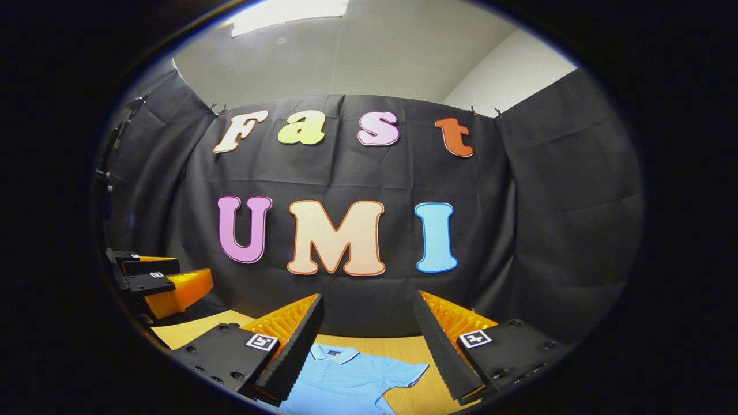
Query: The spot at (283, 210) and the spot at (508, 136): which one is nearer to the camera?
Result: The spot at (283, 210) is nearer the lens.
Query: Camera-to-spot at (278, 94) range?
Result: Roughly 1.476 m.
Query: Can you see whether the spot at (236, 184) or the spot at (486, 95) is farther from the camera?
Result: The spot at (486, 95), by depth.
